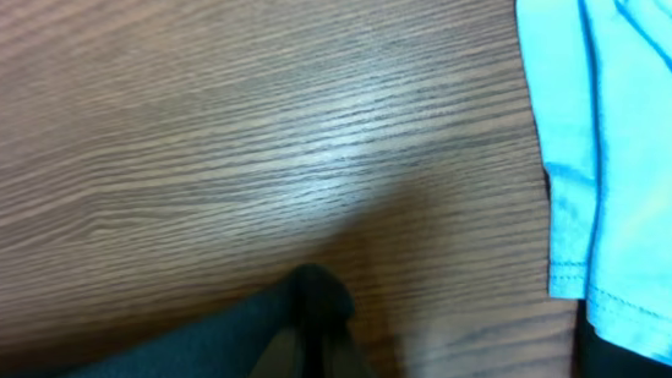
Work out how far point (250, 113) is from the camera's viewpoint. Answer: About 8.0 inches
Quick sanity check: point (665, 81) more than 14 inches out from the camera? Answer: Nope
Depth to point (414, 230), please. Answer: About 7.7 inches
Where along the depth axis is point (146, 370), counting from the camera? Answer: About 8.2 inches
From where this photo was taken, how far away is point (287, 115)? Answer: About 7.9 inches
